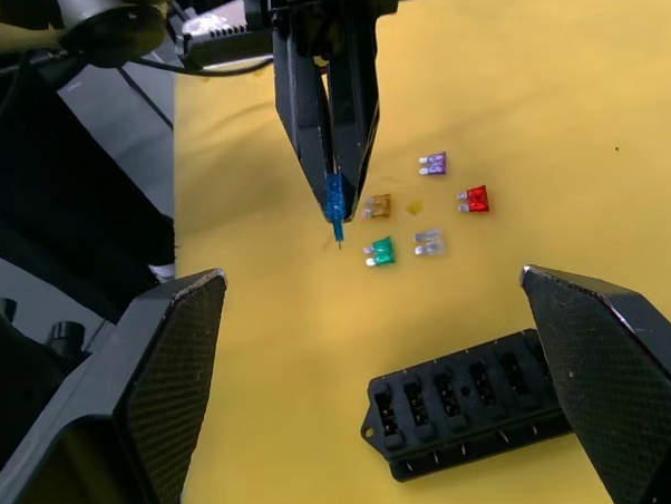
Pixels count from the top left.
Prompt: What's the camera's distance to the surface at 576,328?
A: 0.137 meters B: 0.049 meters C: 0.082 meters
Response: C

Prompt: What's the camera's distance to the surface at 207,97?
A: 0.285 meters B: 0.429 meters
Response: B

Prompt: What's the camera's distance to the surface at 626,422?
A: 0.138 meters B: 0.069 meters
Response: B

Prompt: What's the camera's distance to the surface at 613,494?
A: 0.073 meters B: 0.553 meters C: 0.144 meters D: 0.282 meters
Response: A

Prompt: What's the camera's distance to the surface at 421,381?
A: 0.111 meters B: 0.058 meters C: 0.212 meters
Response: C

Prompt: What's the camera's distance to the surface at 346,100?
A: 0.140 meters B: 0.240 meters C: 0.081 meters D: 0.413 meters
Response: A

